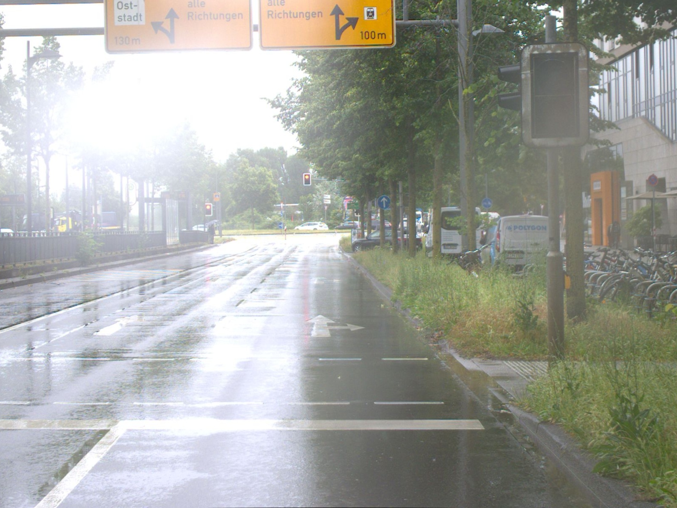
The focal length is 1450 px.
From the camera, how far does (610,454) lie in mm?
8135

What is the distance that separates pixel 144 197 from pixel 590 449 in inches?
2528

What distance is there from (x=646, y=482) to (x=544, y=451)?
187 cm

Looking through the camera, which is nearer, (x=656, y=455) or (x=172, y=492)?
(x=656, y=455)

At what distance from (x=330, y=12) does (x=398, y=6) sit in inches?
59.0

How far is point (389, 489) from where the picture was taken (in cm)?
3226

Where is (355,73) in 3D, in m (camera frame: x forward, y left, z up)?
(38.04, -0.45, 4.69)

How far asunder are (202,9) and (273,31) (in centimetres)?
165

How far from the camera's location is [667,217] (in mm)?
66987

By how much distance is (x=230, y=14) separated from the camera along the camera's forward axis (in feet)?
104

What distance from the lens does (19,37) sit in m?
31.4

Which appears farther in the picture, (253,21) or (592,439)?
(253,21)

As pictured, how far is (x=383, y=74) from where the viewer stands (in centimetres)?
3869

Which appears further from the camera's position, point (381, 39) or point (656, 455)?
point (381, 39)

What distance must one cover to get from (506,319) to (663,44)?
4.50 meters

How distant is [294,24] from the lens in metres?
31.8

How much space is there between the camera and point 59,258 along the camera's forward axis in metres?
43.6

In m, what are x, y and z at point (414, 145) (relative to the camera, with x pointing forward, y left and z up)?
(48.32, -2.52, 3.57)

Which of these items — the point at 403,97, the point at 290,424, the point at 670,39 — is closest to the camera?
the point at 290,424

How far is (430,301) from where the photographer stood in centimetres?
2323

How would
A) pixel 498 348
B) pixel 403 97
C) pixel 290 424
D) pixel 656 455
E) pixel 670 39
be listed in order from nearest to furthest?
pixel 656 455 → pixel 290 424 → pixel 498 348 → pixel 670 39 → pixel 403 97

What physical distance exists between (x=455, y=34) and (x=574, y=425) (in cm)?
2271

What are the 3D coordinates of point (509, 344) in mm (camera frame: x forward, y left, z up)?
(16209, -1904, -1002)
